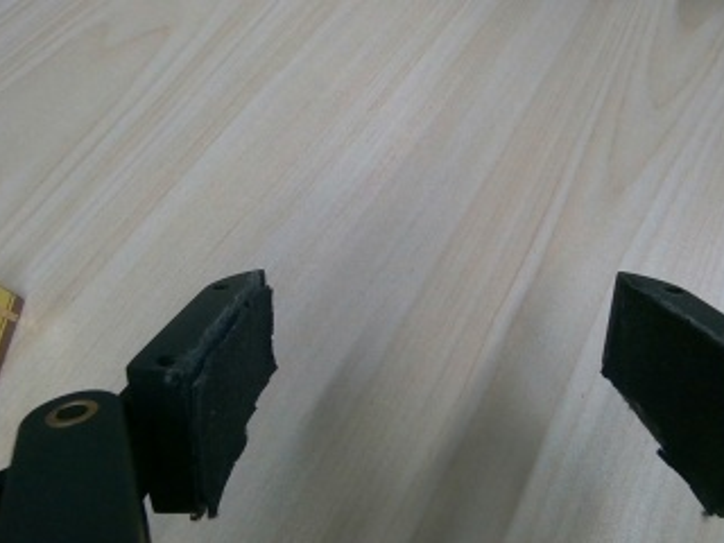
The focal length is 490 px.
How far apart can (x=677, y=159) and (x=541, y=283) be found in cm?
6.5

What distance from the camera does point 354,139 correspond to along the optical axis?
0.16 m

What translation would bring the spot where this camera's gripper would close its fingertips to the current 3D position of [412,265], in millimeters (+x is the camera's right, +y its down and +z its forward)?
(-3, -9, 28)

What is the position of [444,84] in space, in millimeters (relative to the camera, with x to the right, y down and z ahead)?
(28, -64, 167)

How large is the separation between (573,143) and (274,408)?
0.12 meters

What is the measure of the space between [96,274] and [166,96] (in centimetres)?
6.7

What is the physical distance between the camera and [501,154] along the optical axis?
15.4 cm

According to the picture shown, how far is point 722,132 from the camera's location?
0.500 feet

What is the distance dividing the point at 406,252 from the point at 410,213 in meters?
0.01

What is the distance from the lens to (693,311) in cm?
7.5

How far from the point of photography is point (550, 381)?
0.12m

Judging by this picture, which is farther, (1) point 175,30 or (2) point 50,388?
(1) point 175,30

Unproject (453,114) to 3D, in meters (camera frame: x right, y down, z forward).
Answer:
(0.031, -0.052, 0.161)

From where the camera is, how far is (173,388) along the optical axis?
65 millimetres

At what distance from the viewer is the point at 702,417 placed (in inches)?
2.73

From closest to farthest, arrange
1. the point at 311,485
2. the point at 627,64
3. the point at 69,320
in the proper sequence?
1. the point at 311,485
2. the point at 69,320
3. the point at 627,64

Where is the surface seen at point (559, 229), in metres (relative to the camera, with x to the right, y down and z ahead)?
(0.059, -0.012, 0.142)

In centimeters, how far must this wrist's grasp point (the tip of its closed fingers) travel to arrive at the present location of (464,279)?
2.8

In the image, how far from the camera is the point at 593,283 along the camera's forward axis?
13.5 centimetres

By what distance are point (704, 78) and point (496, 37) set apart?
74 millimetres

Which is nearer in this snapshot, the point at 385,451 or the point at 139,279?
the point at 385,451

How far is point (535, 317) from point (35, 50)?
0.640ft

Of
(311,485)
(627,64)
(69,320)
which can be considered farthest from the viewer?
(627,64)

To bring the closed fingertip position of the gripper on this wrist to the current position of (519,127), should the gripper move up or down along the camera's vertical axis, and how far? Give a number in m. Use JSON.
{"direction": "up", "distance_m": 0.055}

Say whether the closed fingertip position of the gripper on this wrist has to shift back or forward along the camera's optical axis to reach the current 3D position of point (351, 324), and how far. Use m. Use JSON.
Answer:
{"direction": "forward", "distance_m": 0.022}

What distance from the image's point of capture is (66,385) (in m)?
0.13

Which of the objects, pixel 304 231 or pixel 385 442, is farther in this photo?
pixel 304 231
